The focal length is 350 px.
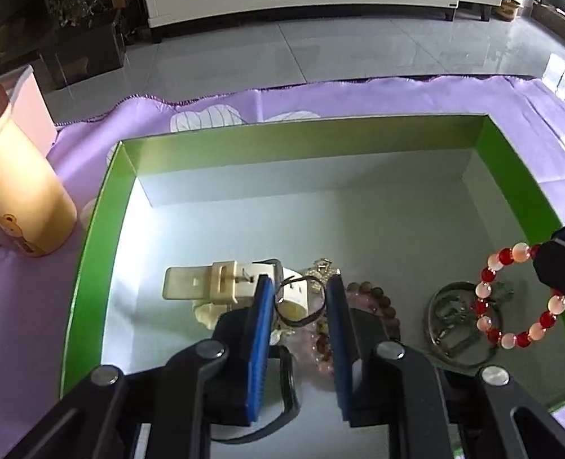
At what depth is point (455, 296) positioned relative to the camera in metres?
0.21

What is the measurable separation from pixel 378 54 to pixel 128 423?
5.089ft

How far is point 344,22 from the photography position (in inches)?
60.12

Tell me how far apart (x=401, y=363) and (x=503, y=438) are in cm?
3.2

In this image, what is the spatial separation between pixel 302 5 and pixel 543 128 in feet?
4.92

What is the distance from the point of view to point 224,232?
259 mm

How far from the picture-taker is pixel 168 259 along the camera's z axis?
24.7 centimetres

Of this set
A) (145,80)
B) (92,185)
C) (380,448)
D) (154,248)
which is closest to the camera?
(380,448)

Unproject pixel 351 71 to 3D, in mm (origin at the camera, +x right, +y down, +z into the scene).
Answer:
(269, -618, 1240)

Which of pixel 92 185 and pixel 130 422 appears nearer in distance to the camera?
pixel 130 422

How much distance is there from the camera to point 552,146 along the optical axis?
1.006 feet

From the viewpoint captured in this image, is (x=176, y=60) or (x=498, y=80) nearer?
(x=498, y=80)

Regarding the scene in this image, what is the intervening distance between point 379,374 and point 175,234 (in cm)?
21.2

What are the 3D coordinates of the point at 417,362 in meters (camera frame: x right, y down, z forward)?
(0.032, 0.033, 0.076)

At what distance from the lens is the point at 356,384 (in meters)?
0.08

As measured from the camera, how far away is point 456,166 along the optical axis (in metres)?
0.26

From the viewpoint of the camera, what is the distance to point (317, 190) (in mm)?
276
